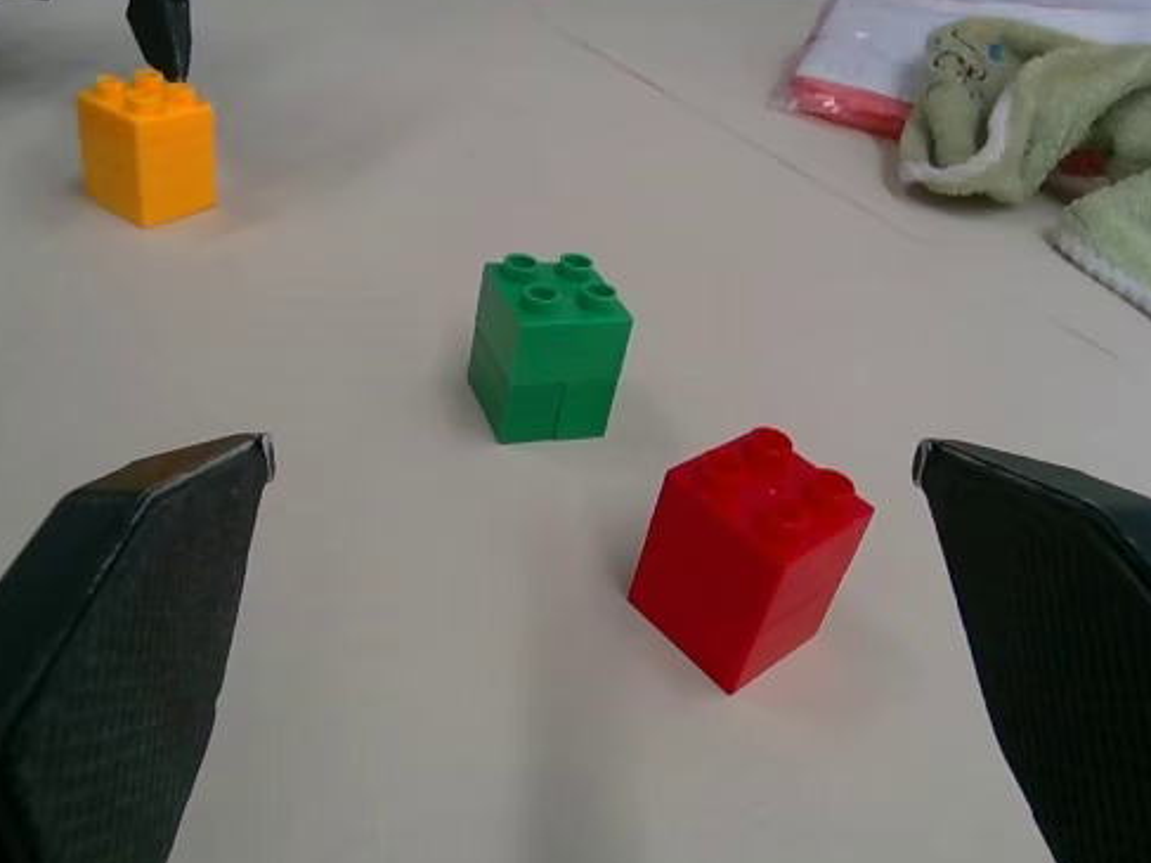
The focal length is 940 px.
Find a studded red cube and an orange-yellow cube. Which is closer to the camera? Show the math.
Studded red cube: pixel (752, 540), depth ~ 17.6 cm
Orange-yellow cube: pixel (142, 131), depth ~ 29.5 cm
Compare the depths: 17.6 < 29.5
Closer: studded red cube
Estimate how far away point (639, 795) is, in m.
0.168
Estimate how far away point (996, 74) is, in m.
0.526
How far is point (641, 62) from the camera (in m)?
0.601
